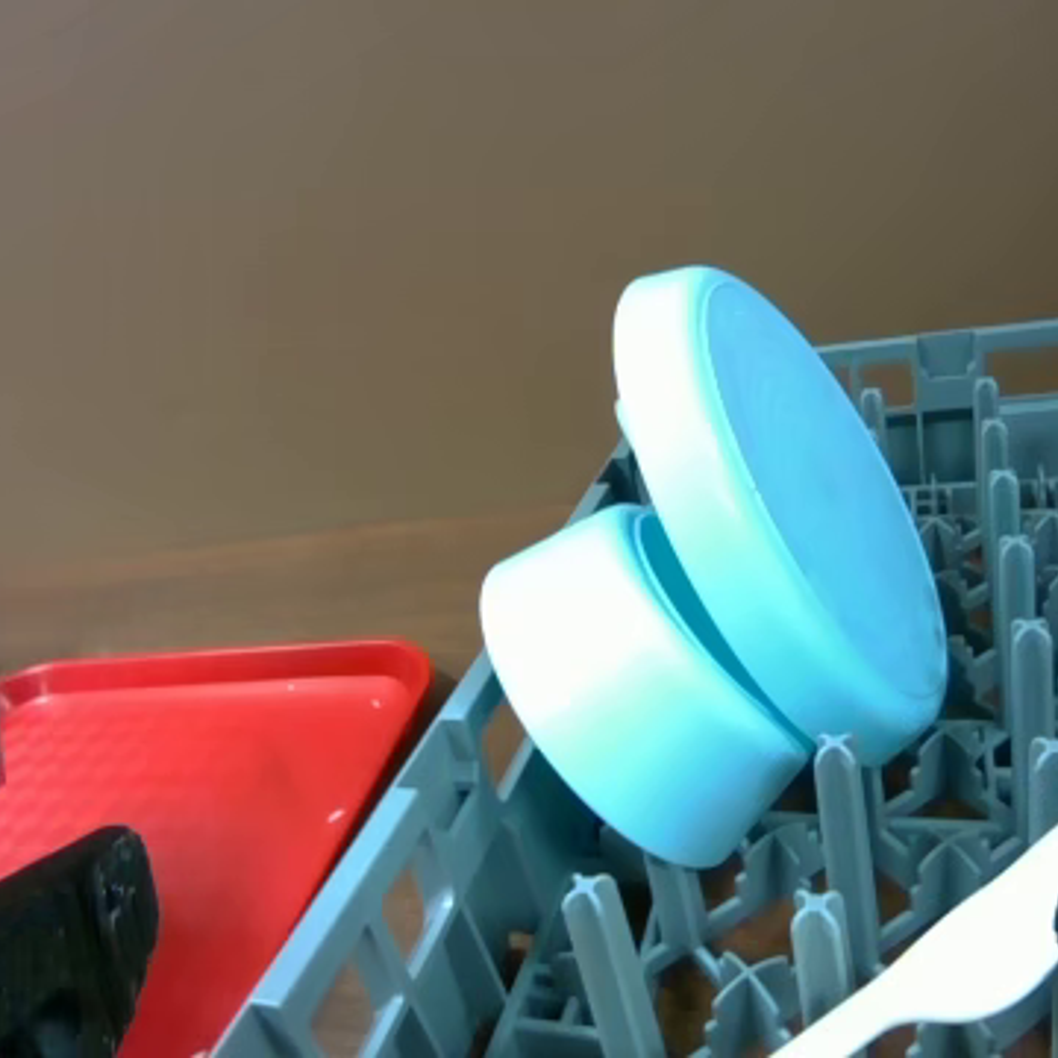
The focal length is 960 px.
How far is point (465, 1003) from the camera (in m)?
0.274
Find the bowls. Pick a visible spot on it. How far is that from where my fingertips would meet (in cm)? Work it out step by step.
Where the fingertips would meet: pixel (606, 876), depth ≈ 9.5 cm
Bowls: pixel (648, 706), depth ≈ 26.0 cm
Ahead = object depth − fingertip depth = 26.0 − 9.5 = 16.5 cm
Right of the fingertips ≈ 1.1 cm
Down from the fingertips ≈ 1.4 cm
Total distance = √(ahead² + right² + down²) = √(16.5² + 1.1² + 1.4²) = 16.6 cm
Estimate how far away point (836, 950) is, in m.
0.208
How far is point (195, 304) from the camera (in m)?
0.635
